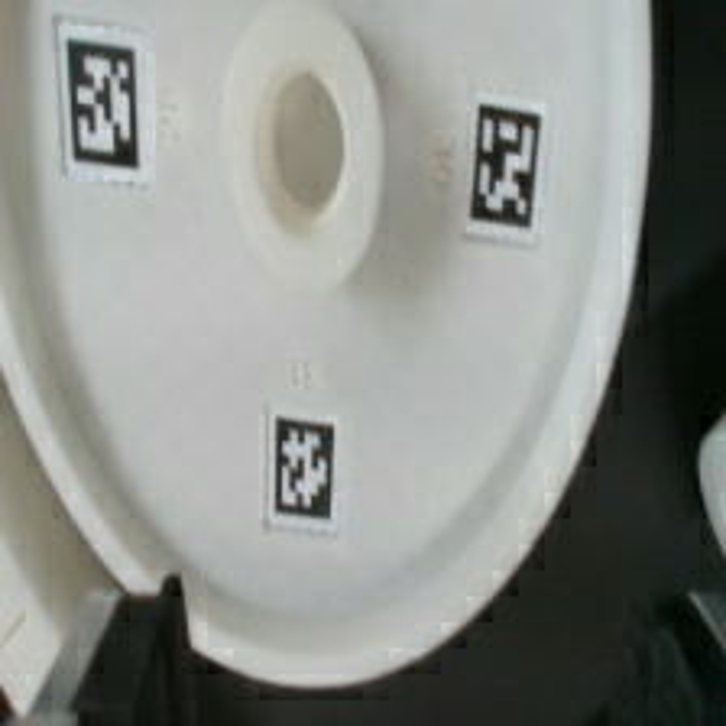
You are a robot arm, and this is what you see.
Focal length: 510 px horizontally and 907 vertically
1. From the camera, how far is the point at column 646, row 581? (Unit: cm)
18.9 cm
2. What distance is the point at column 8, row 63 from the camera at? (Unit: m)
0.147 m
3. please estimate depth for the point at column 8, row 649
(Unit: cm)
15.1 cm
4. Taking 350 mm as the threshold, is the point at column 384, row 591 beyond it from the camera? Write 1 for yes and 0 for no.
0
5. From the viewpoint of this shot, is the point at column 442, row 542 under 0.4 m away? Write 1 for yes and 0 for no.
1
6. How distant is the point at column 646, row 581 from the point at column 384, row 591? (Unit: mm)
97 mm
